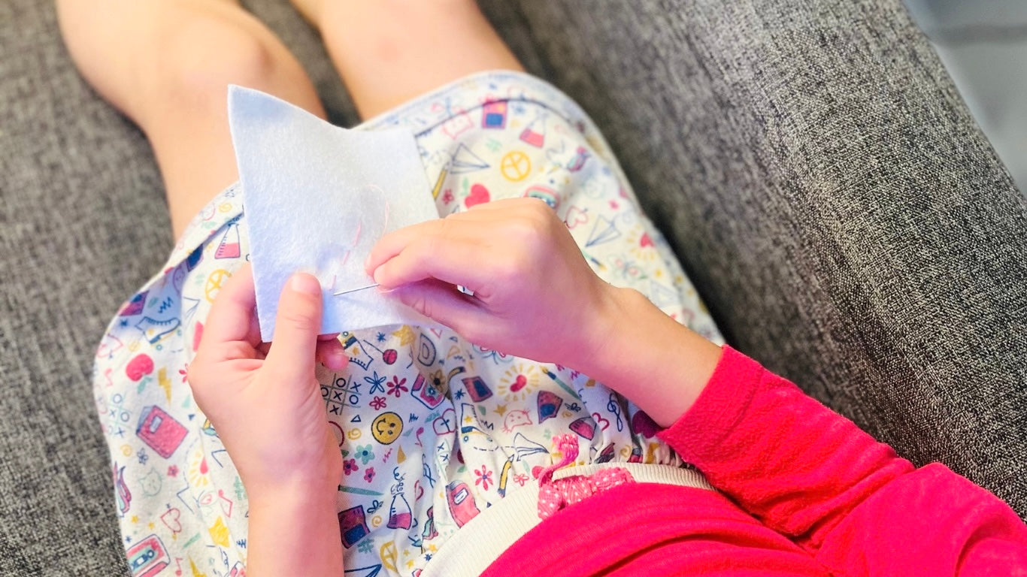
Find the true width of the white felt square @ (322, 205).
approx. 0.115 meters
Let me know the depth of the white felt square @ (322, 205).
approx. 0.452 meters
